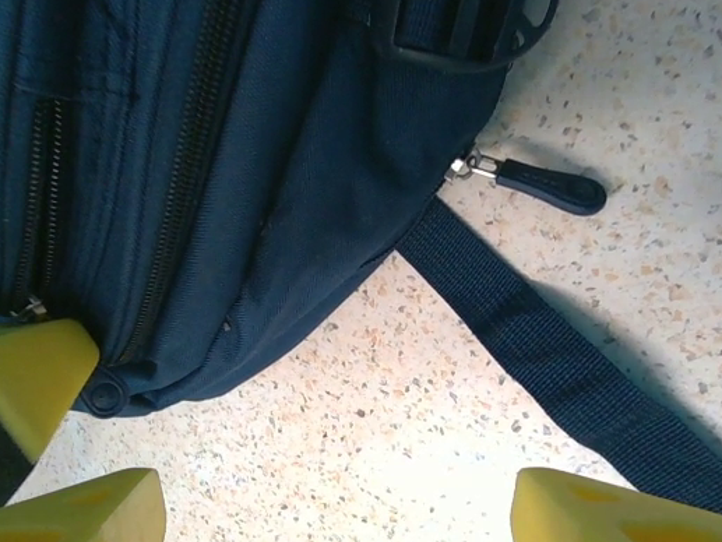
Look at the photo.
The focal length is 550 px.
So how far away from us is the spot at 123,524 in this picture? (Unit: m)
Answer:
0.074 meters
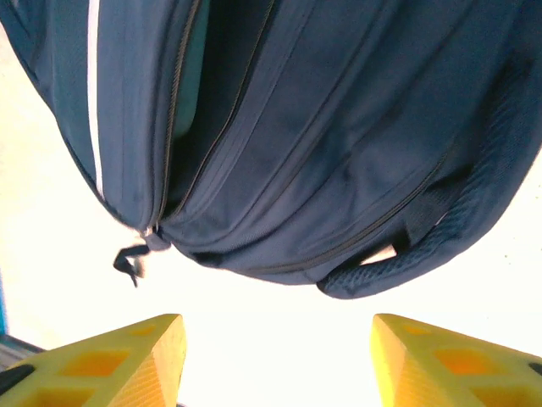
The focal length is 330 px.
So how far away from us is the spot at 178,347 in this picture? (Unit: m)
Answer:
0.088 meters
